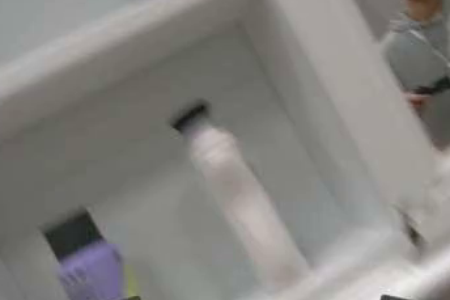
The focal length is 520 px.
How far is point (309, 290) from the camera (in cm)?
36.1
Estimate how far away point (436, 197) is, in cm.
36.6
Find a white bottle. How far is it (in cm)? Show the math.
Position in the image: (237, 190)
Endpoints: (190, 109), (291, 284)
Span in the image = √((291 - 190)² + (284 - 109)²) = 202 px
Real span ≈ 14.3 cm
Depth = focal length · real span / span in the image = 520 · 14.3 / 202 = 36.8 cm
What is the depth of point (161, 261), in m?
0.43
